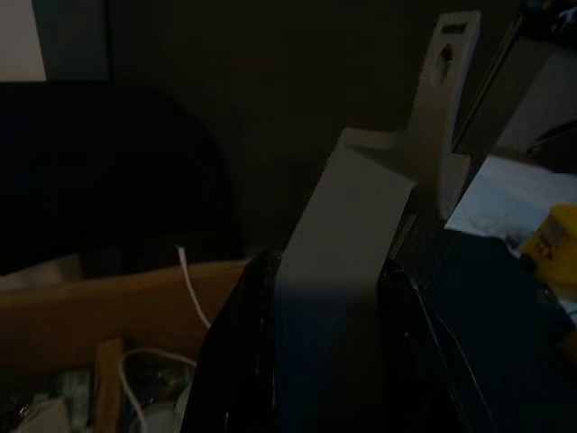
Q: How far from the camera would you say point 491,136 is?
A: Point 491,136 sits about 522 millimeters away.
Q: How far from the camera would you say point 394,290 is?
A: Point 394,290 sits about 82 millimeters away.
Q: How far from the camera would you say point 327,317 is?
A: Point 327,317 sits about 85 millimeters away.
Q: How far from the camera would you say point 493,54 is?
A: Point 493,54 sits about 457 millimeters away.
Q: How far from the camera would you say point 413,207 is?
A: Point 413,207 sits about 102 millimeters away.
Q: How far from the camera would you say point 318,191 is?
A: Point 318,191 sits about 108 millimeters away.
